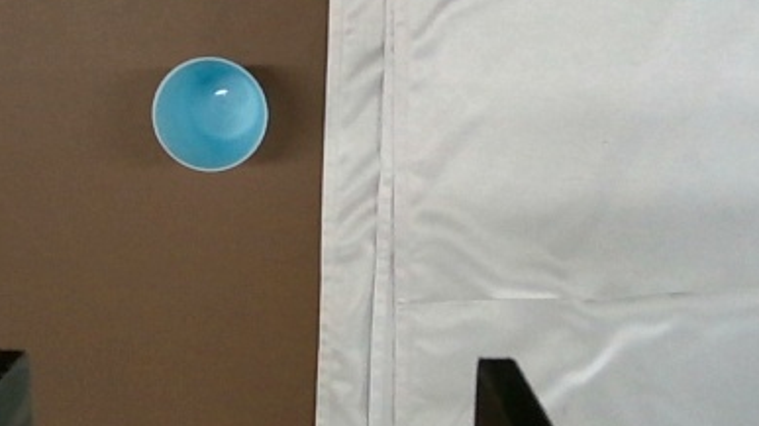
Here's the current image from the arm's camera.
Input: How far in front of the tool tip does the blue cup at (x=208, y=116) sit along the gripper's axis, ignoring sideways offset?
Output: 426 millimetres
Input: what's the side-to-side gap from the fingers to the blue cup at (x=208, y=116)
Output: left 62 millimetres
